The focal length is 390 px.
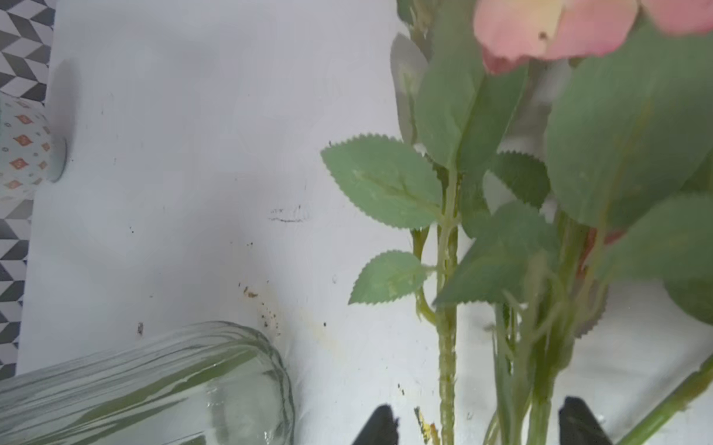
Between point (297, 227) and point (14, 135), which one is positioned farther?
point (14, 135)

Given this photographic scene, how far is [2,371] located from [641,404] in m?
0.700

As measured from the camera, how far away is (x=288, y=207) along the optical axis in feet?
0.810

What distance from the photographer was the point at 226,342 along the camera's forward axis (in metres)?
0.234

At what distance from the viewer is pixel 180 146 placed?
0.339 meters

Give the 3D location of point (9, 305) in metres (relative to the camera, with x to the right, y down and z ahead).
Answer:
(-0.409, 0.090, 0.585)

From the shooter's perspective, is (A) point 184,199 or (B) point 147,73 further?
(B) point 147,73

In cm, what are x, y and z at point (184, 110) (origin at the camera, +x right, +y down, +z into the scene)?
(-13.0, -8.4, 33.9)

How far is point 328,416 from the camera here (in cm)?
21.4

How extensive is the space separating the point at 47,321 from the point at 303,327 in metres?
0.383

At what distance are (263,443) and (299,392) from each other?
0.026 meters

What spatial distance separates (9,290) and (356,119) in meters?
0.564

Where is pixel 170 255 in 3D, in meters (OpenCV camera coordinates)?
(-0.134, 0.021, 0.332)

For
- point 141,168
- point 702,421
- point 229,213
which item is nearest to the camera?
point 702,421

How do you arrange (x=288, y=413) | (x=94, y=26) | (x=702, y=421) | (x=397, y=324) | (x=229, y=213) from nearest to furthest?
(x=702, y=421), (x=397, y=324), (x=288, y=413), (x=229, y=213), (x=94, y=26)

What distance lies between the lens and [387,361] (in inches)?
7.51

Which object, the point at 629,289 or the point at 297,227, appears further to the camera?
the point at 297,227

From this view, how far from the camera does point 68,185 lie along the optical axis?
485mm

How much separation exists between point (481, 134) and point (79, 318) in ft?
1.444

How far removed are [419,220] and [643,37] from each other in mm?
76

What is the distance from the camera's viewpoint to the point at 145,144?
0.378m

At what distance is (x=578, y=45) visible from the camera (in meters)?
0.067

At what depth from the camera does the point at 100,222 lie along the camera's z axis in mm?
421
